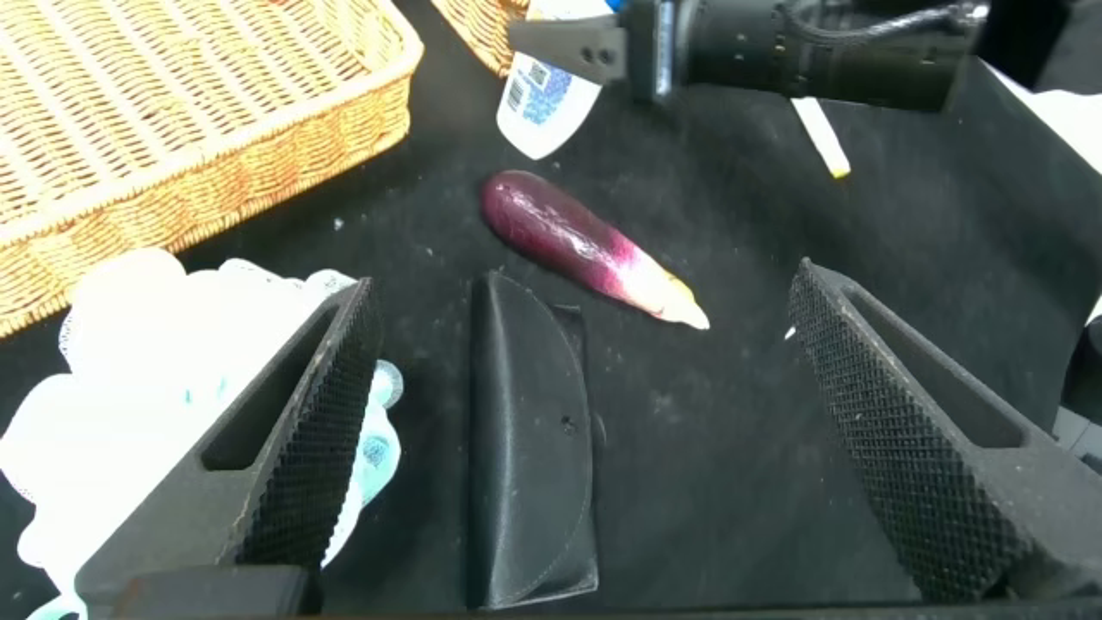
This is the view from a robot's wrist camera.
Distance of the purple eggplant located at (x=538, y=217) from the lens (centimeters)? The camera is 34.2 cm from the purple eggplant located at (x=538, y=217).
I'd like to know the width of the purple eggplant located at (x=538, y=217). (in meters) Just about 0.040 m.
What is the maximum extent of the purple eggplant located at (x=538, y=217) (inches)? Estimated 6.9 in.
